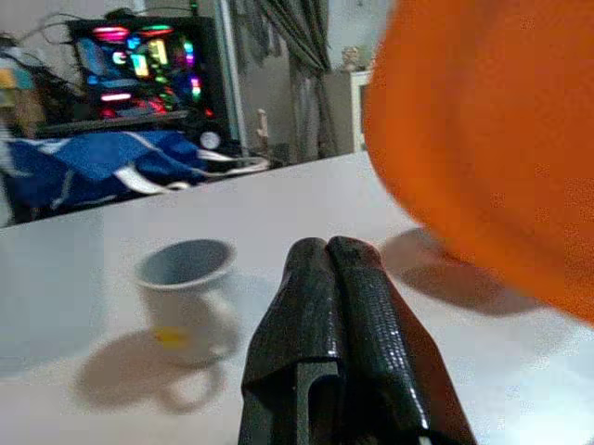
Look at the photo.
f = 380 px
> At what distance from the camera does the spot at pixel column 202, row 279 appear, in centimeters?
The depth is 26.2 cm.
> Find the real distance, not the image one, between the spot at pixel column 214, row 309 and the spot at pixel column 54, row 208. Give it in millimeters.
That's roughly 627 mm.
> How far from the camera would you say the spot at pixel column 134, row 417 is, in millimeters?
The depth is 254 mm.
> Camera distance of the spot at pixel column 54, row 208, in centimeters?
Roughly 73.4 cm from the viewpoint.
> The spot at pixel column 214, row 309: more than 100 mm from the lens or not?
Yes.
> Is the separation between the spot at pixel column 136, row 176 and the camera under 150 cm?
Yes.
